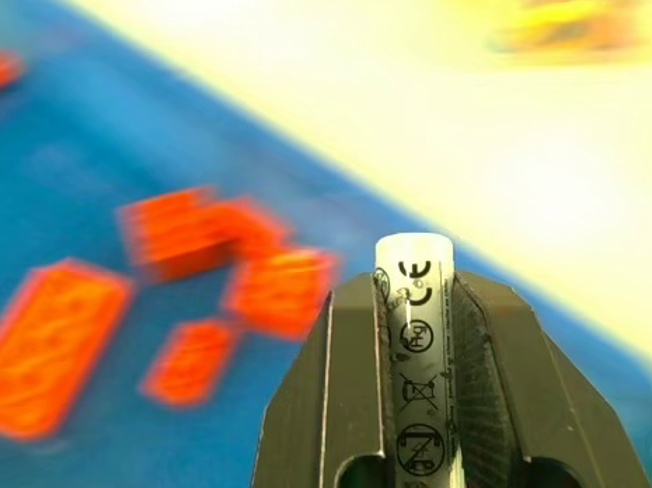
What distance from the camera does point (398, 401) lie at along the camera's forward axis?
3.44 inches

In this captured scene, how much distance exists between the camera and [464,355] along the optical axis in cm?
8.2

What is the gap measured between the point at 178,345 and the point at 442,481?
0.157 m

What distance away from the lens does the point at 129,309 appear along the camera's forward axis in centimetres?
22.8

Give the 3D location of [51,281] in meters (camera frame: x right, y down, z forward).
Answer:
(-0.116, 0.016, 0.233)

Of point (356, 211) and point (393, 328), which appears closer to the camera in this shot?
point (393, 328)

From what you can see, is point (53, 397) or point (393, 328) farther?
point (53, 397)

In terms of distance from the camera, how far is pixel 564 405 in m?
0.063

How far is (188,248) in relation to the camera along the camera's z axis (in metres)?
0.235

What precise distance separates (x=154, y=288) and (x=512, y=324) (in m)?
0.187

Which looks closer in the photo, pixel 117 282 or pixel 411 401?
pixel 411 401

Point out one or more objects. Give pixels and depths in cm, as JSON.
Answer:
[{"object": "battery", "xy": [419, 383], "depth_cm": 8.8}]

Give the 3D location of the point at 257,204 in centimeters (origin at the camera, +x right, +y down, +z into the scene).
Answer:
(-3.2, -1.8, 25.7)

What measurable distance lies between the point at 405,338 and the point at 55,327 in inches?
7.10

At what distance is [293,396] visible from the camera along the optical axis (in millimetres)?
66

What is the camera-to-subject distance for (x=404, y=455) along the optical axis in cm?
8.6

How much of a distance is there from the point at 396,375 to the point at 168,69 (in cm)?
27.6

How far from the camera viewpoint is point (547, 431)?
6.0 cm
